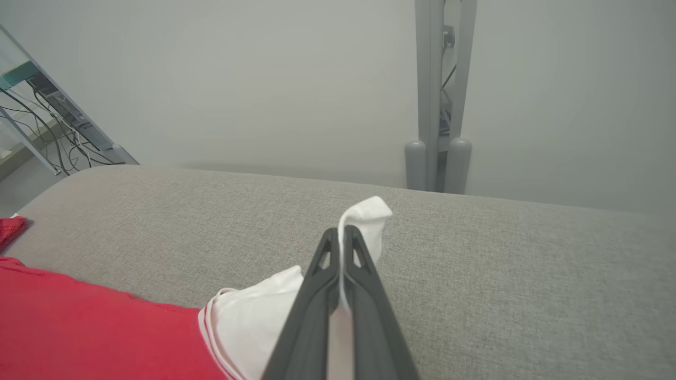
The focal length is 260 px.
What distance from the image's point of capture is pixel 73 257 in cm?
29.9

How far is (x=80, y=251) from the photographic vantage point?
303mm

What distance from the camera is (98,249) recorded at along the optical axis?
0.966ft

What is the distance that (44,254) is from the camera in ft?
1.068
